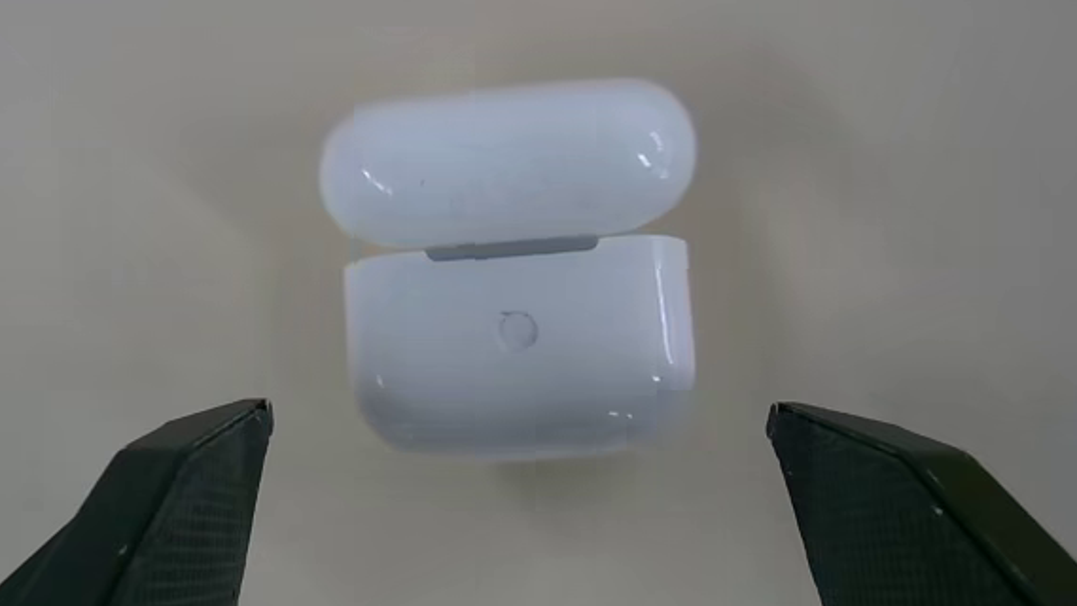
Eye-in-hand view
teleop here, will the white case fit between the pads at 2.2 cm open? (Y/N) -> N
